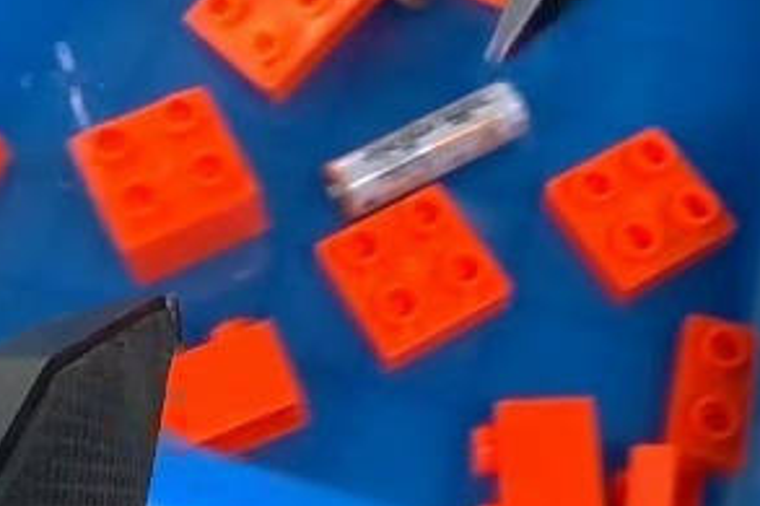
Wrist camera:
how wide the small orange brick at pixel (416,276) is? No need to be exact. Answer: 3 centimetres.
